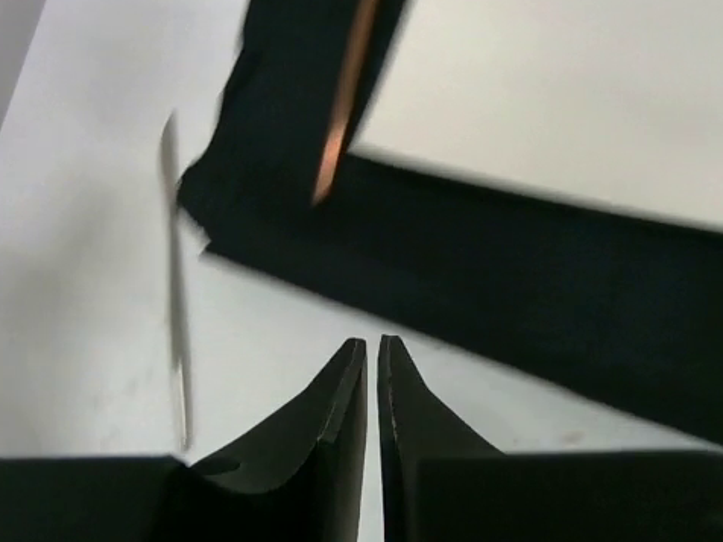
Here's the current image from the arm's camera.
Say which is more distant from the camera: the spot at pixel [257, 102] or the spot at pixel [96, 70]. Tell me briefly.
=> The farther one is the spot at pixel [96, 70].
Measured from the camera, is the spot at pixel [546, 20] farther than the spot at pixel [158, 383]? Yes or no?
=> No.
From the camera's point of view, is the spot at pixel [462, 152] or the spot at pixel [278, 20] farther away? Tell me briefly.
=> The spot at pixel [278, 20], by depth.
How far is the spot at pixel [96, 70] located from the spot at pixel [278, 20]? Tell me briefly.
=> About 0.190 m.
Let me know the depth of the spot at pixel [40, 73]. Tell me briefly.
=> Approximately 0.505 m.
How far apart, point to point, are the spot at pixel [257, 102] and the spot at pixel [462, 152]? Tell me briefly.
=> That's roughly 0.129 m.
